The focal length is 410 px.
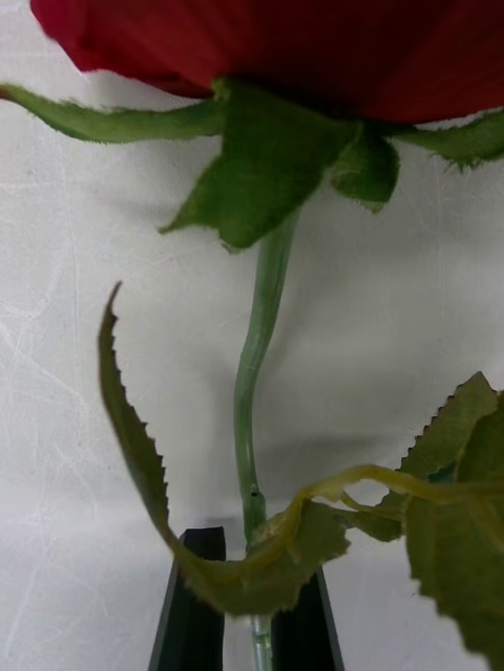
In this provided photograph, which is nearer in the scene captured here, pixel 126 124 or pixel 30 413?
pixel 126 124

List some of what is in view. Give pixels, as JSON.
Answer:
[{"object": "red bloom", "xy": [295, 47]}]

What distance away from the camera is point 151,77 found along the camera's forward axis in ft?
0.232

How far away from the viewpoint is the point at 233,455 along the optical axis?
104mm

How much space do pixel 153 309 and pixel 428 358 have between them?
66 mm

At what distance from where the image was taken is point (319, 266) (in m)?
0.092

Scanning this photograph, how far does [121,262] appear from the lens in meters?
0.091

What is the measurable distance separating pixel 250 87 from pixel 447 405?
0.081m

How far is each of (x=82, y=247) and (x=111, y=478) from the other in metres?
0.058

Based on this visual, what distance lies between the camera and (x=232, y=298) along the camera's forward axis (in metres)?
0.094

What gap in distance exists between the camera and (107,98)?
0.082m

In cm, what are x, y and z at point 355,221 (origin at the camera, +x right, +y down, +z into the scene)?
(2.3, -2.5, 9.0)

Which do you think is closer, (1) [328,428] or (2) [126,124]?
(2) [126,124]

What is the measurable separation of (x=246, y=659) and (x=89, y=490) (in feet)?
0.238

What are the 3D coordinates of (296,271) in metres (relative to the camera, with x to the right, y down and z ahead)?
(0.010, -0.014, 0.092)

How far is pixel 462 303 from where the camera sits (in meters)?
0.095

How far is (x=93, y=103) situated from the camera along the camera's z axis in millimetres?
83
